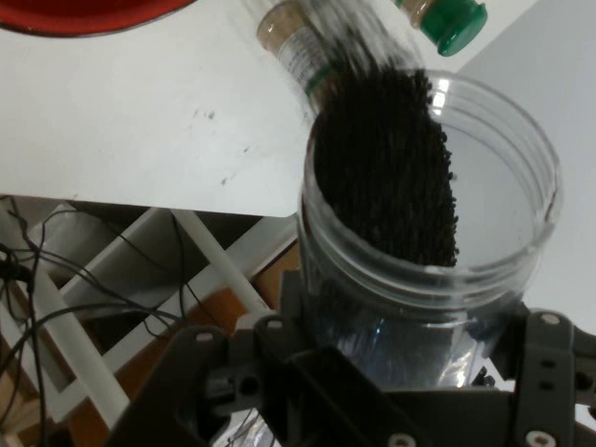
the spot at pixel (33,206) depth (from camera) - 135.4 cm.
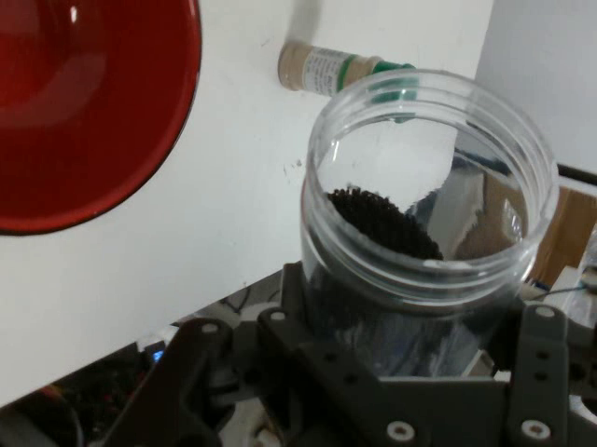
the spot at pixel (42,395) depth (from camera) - 64.2 cm.
